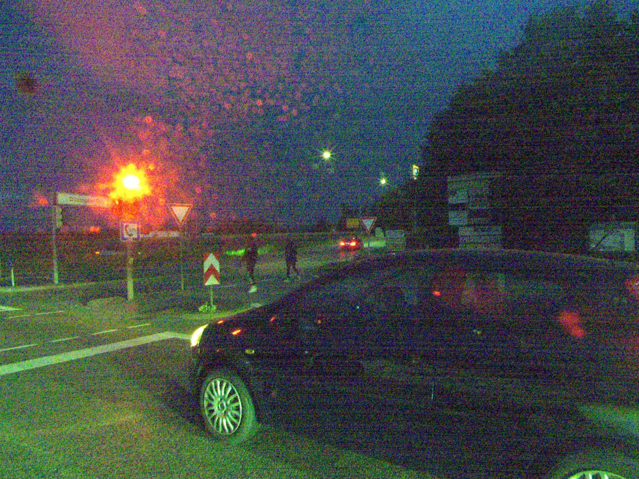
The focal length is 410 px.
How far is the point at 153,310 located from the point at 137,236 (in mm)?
3317

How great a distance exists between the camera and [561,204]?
1751cm

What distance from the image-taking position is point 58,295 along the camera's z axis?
46.5 ft

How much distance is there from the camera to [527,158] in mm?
20052

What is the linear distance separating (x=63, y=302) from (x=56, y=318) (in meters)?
3.42

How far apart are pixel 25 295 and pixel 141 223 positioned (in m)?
5.45

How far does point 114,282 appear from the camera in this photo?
18.4 meters

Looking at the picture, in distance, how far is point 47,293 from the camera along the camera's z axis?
14.8 meters

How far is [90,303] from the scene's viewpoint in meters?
11.7

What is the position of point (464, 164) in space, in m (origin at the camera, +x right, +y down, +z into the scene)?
(8.98, -4.47, 24.88)

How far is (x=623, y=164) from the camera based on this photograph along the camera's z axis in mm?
19784

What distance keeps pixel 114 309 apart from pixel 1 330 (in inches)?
110

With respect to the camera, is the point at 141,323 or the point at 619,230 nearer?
the point at 141,323

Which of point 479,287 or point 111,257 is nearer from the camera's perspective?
point 479,287

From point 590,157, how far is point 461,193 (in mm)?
7158

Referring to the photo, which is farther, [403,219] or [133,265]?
[403,219]

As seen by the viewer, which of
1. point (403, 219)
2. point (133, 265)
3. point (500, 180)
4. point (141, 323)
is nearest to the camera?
point (141, 323)

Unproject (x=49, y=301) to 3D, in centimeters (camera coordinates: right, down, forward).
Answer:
(-819, 181, 1268)

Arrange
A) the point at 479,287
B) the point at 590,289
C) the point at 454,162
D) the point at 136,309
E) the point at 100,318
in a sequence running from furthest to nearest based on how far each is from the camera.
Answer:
the point at 454,162, the point at 136,309, the point at 100,318, the point at 479,287, the point at 590,289

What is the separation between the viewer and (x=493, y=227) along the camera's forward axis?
24.0 meters

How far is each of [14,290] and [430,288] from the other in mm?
17804

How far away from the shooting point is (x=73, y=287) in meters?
16.5

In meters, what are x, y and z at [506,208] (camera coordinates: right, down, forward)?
(10.06, -1.57, 21.44)
